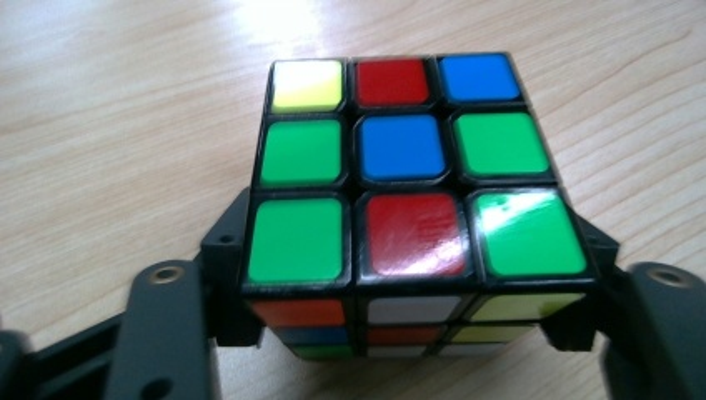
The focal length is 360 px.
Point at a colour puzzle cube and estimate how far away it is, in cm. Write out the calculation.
Pixel: (418, 254)
Opposite edges: (248, 211), (567, 201)
Size in pixels = sqrt((567 - 248)^2 + (211 - 201)^2) = 319 px
Physical size: about 5.4 cm
Depth = focal length * physical size / size in pixels = 360 * 5.4 / 319 = 6.1 cm
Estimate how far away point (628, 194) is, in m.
0.12
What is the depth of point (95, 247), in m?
0.12
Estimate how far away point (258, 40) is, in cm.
18.4
